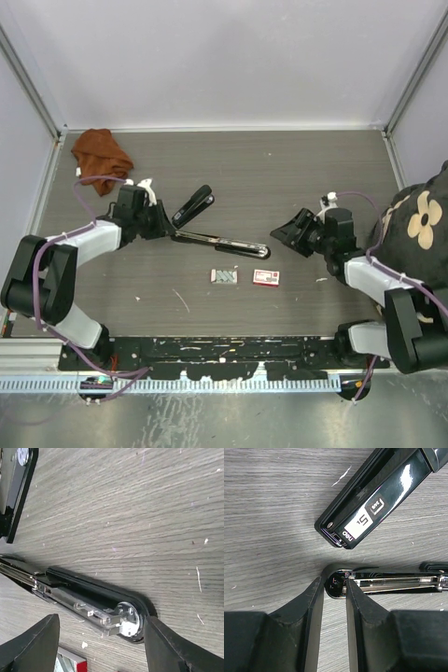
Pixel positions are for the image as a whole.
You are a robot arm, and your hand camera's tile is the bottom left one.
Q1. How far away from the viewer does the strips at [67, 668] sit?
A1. Depth: 29.6 cm.

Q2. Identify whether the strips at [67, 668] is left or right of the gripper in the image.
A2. Left!

